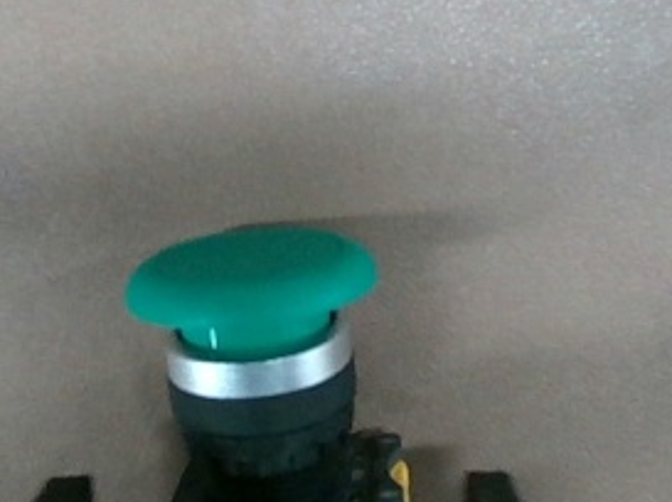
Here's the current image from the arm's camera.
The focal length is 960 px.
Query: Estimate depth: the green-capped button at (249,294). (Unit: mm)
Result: 137 mm
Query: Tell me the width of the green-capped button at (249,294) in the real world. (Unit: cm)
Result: 3.5 cm
